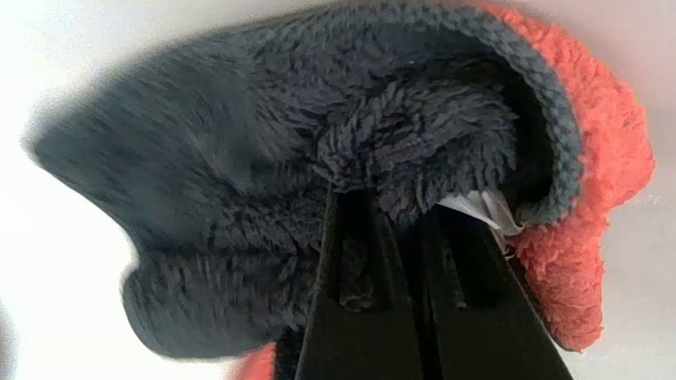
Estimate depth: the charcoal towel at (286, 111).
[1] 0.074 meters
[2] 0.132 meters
2
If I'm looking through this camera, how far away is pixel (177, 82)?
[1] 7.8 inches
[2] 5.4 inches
2
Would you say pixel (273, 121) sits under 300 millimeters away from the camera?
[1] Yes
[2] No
1
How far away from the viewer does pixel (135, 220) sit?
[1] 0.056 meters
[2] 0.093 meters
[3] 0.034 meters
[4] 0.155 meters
4
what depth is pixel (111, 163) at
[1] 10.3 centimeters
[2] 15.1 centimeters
2
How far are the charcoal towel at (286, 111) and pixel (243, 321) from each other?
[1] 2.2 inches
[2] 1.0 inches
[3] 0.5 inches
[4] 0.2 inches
1
